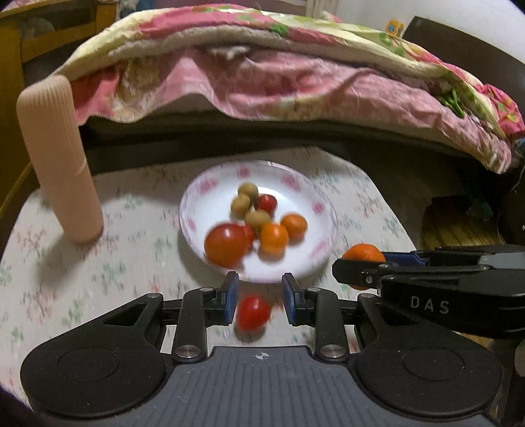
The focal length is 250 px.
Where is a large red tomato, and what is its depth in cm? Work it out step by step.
Pixel: (226, 243)
Edge pixels: (212, 262), (241, 226)
Size in pixels = √((241 - 212)² + (262 - 226)²) = 46 px
True size ≈ 4.2 cm
Distance = focal length · true size / size in pixels = 250 · 4.2 / 46 = 22.8 cm
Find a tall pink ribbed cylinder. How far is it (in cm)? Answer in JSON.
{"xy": [68, 180], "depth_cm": 17.7}
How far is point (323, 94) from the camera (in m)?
0.30
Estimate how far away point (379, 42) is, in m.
0.45
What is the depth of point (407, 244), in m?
0.31
